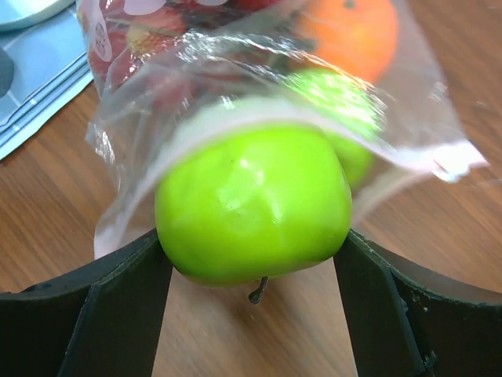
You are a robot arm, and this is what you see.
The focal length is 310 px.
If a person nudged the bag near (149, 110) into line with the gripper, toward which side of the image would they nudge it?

right

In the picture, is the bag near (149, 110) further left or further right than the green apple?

left

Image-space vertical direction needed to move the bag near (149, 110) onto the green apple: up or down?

down

